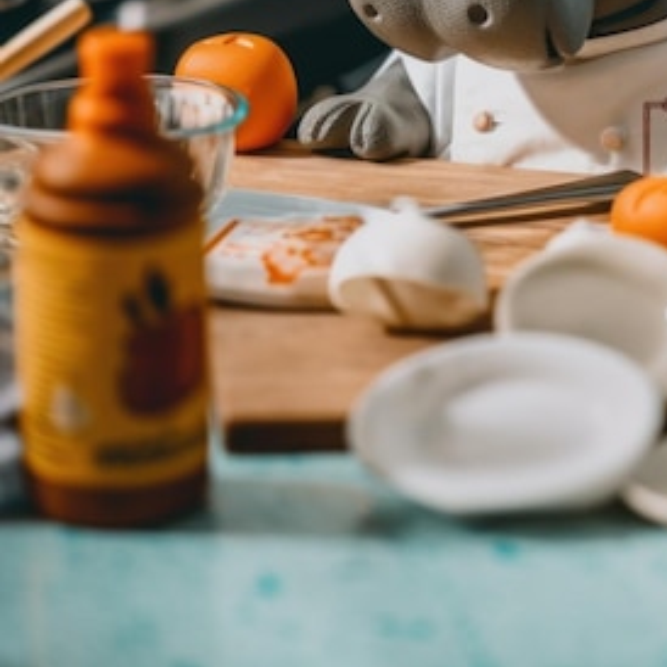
how far between the white plate seen at 507,424 and the white ceramic bowl seen at 621,303
1: 0.25 m
2: 0.53 m
3: 0.12 m
4: 0.05 m
Answer:
3
In the real world, how long is the white plate seen at 507,424?
1: 0.60 m
2: 0.36 m
3: 0.13 m
4: 0.22 m
Answer:
3
Quick one: depth of the white plate seen at 507,424?
1: 1.48 m
2: 6.34 m
3: 3.07 m
Answer:
1
